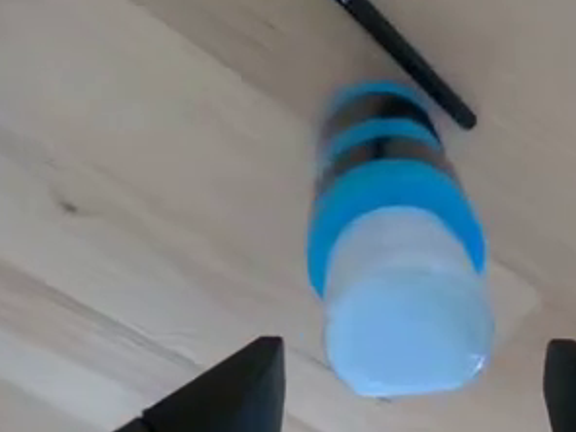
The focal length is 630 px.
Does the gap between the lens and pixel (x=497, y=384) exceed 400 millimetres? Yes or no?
No.

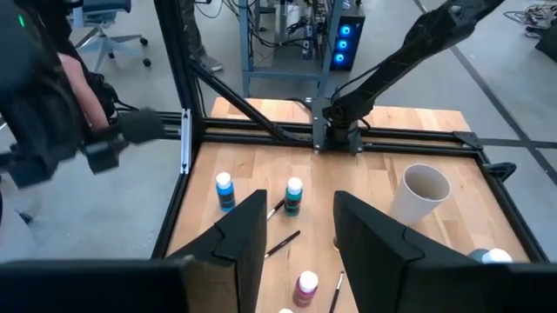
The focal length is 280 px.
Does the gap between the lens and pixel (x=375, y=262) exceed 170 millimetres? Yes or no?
No.

